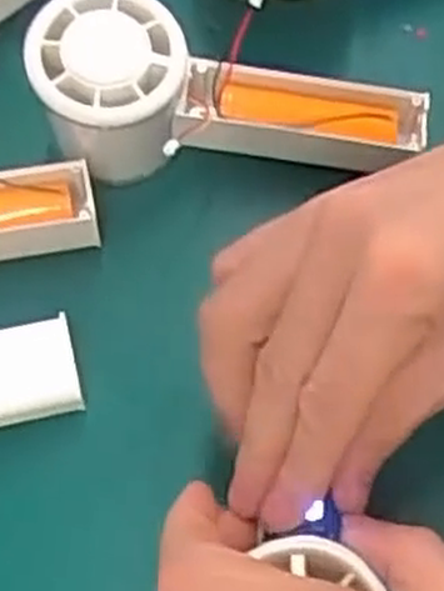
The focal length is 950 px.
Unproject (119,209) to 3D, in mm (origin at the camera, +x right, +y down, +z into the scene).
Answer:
(-41, -35, 394)

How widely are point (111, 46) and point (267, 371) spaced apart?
0.140 metres

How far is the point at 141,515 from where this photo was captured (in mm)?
369

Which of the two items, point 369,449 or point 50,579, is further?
point 50,579

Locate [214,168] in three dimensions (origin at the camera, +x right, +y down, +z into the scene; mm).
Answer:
(-3, -52, 392)

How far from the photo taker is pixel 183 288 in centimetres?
38.4

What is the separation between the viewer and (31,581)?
36.5cm

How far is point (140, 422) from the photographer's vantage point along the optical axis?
1.216 feet

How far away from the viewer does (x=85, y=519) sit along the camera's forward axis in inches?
14.55

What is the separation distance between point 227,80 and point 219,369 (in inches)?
5.16

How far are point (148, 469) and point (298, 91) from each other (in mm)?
159

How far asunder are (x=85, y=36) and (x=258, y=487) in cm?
17.4

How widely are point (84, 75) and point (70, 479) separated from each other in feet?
0.496

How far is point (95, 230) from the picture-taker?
1.224 feet

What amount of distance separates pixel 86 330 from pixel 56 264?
29 millimetres

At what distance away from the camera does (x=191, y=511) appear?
0.267 meters

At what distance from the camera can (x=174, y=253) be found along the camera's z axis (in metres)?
0.389

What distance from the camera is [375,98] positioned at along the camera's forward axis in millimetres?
376

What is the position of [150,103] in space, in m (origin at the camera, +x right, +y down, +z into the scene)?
(-0.025, -0.069, 0.350)
